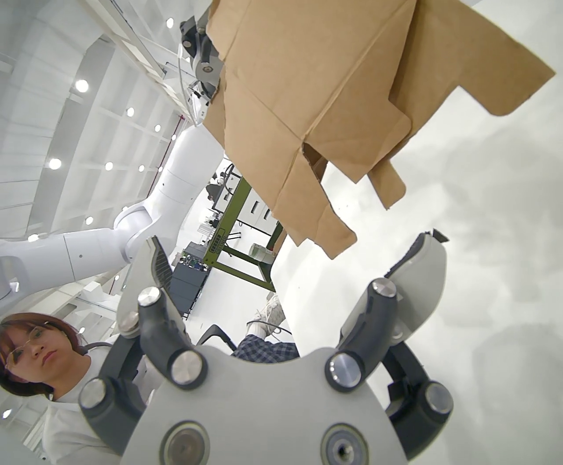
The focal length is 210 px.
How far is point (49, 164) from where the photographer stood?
3.487 metres

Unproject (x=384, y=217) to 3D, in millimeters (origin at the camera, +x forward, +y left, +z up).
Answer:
(284, -154, 10)

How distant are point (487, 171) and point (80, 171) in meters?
5.733

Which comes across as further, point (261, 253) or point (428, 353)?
point (261, 253)

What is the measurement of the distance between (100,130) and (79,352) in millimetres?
5158

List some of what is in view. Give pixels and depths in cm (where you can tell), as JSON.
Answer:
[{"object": "table", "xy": [483, 220], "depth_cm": 16.6}, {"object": "carton", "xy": [317, 79]}]

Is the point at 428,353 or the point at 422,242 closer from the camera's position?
the point at 422,242

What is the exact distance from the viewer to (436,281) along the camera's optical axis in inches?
2.94

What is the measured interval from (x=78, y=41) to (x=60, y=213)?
3118mm

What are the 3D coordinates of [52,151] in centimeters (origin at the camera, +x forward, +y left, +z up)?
(347.7, 388.3, 131.2)

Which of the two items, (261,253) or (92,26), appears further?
(92,26)

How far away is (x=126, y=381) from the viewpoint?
67 mm

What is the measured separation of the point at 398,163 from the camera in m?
0.297

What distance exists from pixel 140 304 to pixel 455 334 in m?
0.219

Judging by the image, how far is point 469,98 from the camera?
0.708ft

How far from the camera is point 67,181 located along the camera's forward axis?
153.44 inches

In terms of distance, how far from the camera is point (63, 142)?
3585 millimetres

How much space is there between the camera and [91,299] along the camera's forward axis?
4.420 meters
